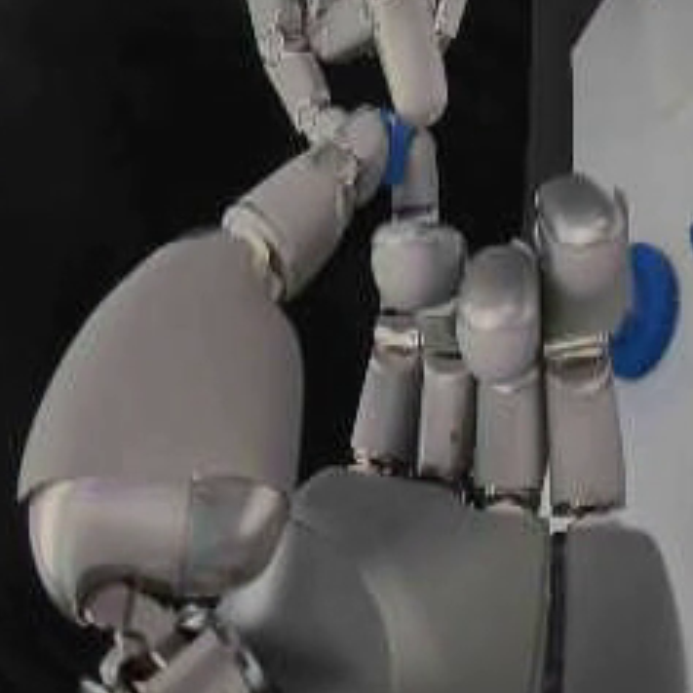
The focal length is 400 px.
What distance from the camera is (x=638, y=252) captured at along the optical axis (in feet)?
0.590

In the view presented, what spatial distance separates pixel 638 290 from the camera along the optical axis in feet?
0.565

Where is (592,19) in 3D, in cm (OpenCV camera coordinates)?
(24.6, -24.1, 28.0)

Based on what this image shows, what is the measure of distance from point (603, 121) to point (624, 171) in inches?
2.22

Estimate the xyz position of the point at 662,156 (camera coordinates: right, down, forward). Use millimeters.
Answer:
(189, -79, 176)

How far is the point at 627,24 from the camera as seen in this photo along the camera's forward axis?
211mm

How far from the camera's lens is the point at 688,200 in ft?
0.503

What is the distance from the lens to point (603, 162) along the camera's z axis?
9.79 inches

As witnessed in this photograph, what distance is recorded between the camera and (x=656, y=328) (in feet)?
0.532

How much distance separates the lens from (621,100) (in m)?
0.224

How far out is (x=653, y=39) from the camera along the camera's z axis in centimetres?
17.6

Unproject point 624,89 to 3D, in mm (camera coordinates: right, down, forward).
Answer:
(209, -140, 219)

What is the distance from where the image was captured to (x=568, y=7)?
0.343 m
